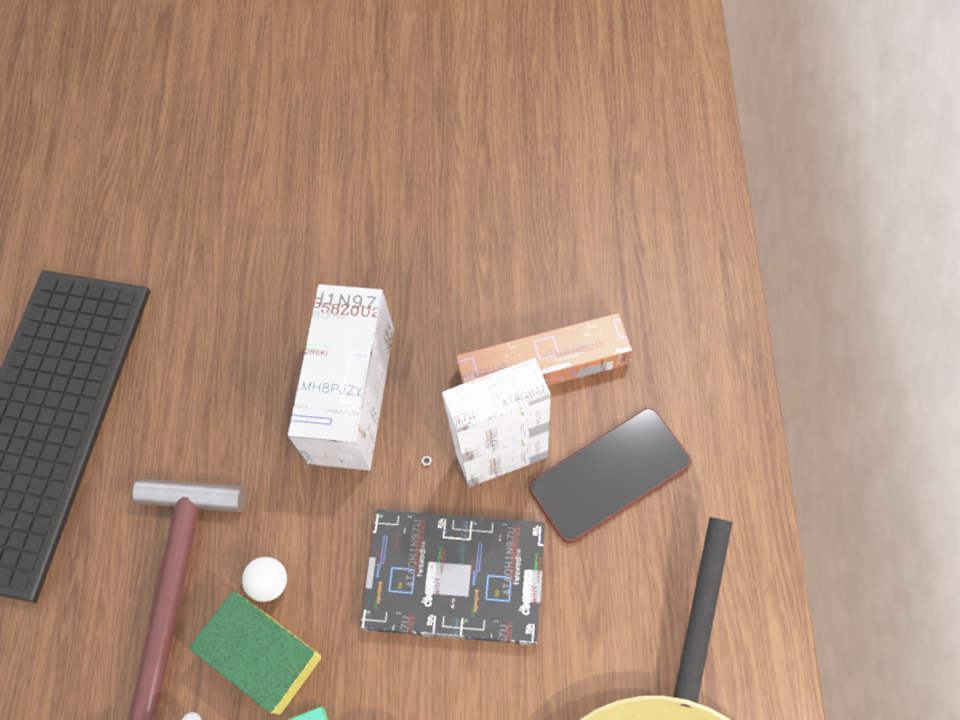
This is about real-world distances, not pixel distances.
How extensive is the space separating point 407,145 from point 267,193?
17.7 centimetres

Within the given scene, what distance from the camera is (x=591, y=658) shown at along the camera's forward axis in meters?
0.952

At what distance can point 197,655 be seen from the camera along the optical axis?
933mm

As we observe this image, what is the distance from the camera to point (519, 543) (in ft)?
3.220

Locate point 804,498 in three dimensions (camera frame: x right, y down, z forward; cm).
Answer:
(52.8, 22.5, 160.8)

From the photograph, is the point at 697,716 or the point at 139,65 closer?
the point at 697,716

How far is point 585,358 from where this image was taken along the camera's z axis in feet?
3.391

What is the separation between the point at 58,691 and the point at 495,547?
44.8 centimetres

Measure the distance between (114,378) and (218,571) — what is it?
9.79 inches

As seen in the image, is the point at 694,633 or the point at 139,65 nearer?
the point at 694,633

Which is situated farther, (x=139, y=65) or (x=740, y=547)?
(x=139, y=65)

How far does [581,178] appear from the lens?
116.5cm

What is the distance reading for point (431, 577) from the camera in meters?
0.973

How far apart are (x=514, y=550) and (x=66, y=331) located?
1.819 ft

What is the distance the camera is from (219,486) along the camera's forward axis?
3.328ft

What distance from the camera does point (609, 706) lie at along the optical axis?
0.892 metres

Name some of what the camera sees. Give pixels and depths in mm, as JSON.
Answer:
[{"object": "sponge", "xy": [255, 653], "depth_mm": 931}, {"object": "keyboard", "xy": [56, 412], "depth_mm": 1065}]

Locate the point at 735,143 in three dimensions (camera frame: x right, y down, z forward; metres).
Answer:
(0.303, -0.257, 1.174)
